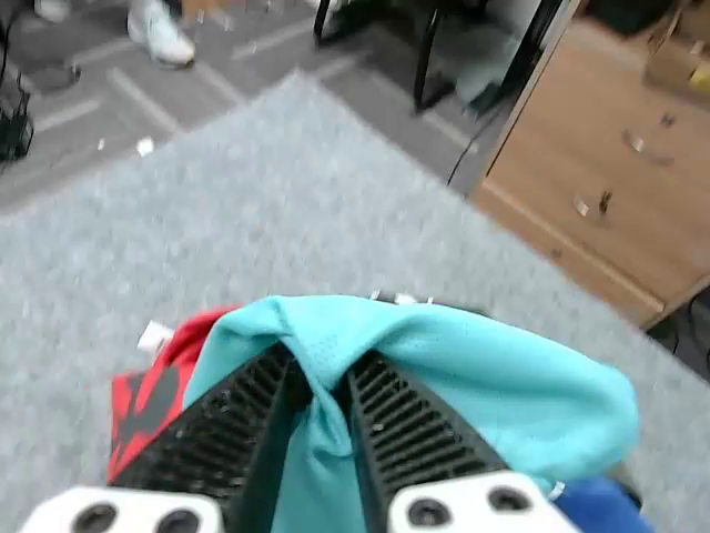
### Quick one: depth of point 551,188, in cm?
103cm.

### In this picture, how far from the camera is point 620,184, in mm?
926mm.

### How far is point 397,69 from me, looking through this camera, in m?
1.68m.

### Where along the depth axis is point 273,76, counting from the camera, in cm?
160cm.

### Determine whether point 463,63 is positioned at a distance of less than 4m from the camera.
Yes.

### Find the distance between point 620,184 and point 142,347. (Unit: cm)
88cm.

